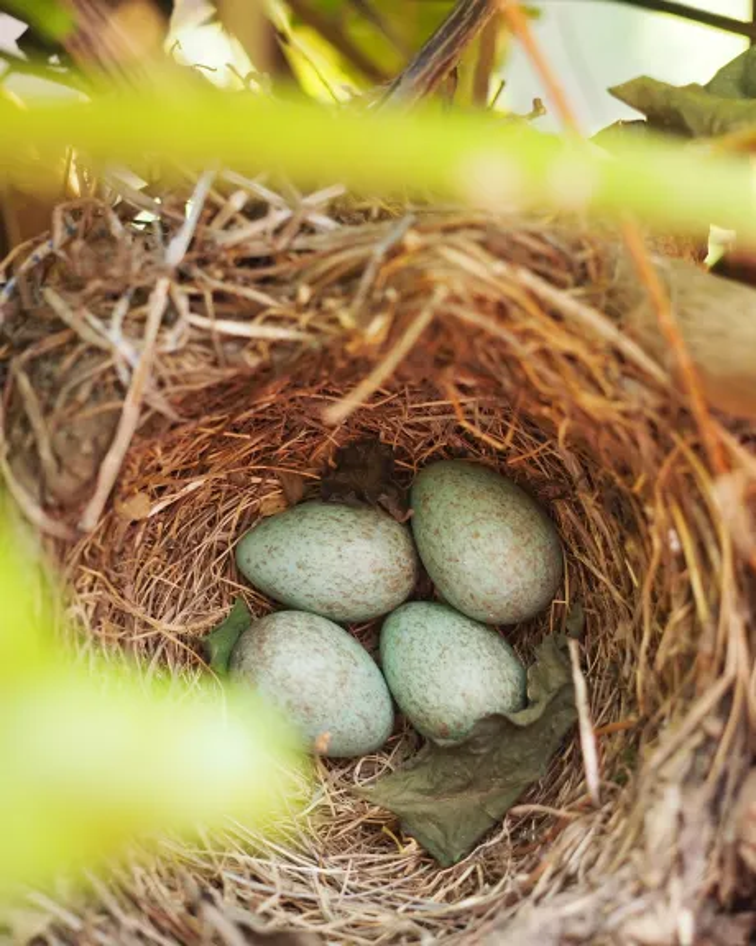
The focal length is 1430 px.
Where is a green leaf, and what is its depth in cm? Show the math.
Location: (484, 766)
Endpoints: (408, 833), (571, 680)
Size in pixels = sqrt((571 - 408)**2 + (833 - 680)**2) = 224 px
Real size ~ 3.4 cm
Depth = focal length * real size / size in pixels = 1430 * 3.4 / 224 = 21.7 cm
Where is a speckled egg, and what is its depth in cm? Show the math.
Location: (331, 560)
Endpoints: (237, 551), (416, 569)
Size in pixels = sqrt((416 - 237)**2 + (569 - 551)**2) = 180 px
Real size ~ 2.9 cm
Depth = focal length * real size / size in pixels = 1430 * 2.9 / 180 = 23.0 cm
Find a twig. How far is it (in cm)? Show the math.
Location: (129, 411)
Endpoints: (89, 529), (168, 280)
Size in pixels = sqrt((168 - 89)**2 + (529 - 280)**2) = 261 px
Real size ~ 3.5 cm
Depth = focal length * real size / size in pixels = 1430 * 3.5 / 261 = 19.2 cm
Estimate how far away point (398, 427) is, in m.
0.232
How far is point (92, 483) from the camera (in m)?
0.194
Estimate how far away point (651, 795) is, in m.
0.182
